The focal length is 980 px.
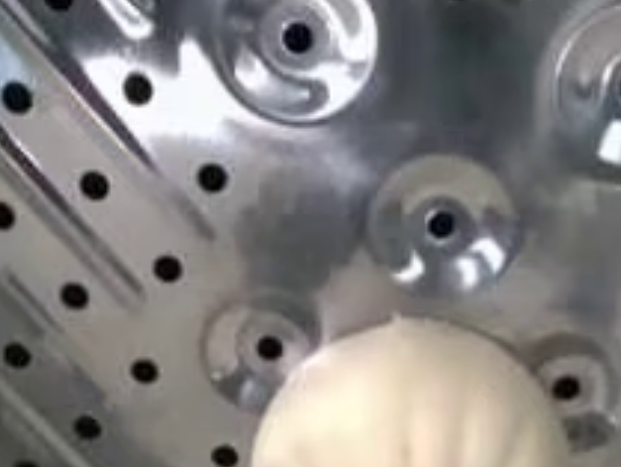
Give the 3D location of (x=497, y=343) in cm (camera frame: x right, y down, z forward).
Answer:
(4.5, 2.6, 23.0)

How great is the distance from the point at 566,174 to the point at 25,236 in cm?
12.7

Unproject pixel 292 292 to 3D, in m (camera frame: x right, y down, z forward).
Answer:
(-0.004, 0.014, 0.233)

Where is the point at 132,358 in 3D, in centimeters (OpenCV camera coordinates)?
(-4.4, 3.1, 24.4)

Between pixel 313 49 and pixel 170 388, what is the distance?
3.61 inches

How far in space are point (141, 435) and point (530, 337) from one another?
0.335 ft

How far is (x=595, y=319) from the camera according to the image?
227 mm

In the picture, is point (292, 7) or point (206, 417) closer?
point (292, 7)

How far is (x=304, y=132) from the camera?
0.724ft

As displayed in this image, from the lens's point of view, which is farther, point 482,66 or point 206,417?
point 206,417

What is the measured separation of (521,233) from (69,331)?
11.3 centimetres

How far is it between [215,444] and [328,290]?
0.05m

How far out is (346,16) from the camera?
0.21 meters

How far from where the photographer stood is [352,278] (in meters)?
0.23

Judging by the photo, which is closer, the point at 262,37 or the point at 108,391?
the point at 262,37

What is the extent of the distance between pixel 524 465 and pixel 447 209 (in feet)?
0.21

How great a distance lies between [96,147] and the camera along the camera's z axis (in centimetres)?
22.7

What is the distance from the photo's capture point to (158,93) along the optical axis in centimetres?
22.2

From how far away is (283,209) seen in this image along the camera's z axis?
22.7 centimetres

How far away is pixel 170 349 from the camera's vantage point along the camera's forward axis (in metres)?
0.24

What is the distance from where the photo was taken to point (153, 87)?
0.22 meters
